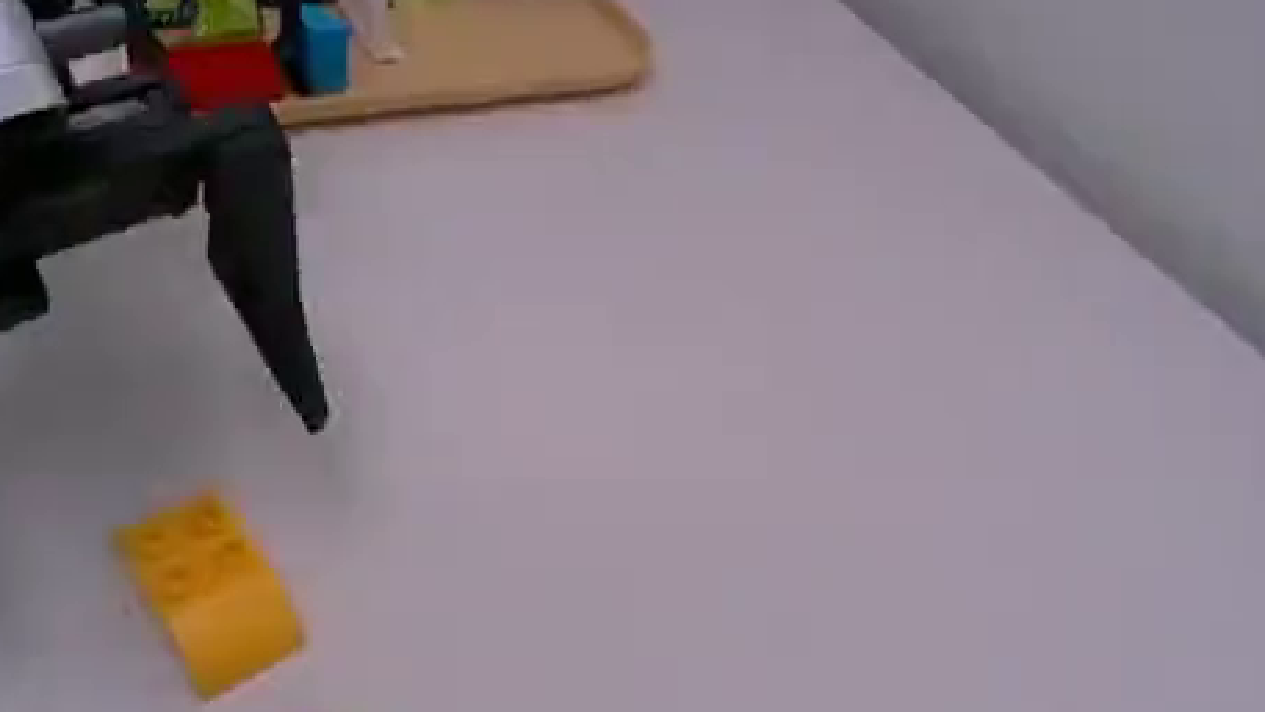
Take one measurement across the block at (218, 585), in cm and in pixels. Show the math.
Physical size ~ 3.1 cm
Edges: (160, 619), (263, 560)
Size in the image = sqrt((263 - 160)**2 + (619 - 560)**2) = 119 px
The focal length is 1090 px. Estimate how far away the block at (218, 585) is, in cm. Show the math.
Depth = focal length * physical size / size in the image = 1090 * 3.1 / 119 = 28.4 cm
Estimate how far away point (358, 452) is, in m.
0.360
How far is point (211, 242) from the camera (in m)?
0.313
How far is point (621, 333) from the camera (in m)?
0.414
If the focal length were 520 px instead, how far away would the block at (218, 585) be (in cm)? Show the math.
Depth = focal length * physical size / size in the image = 520 * 3.1 / 119 = 13.5 cm
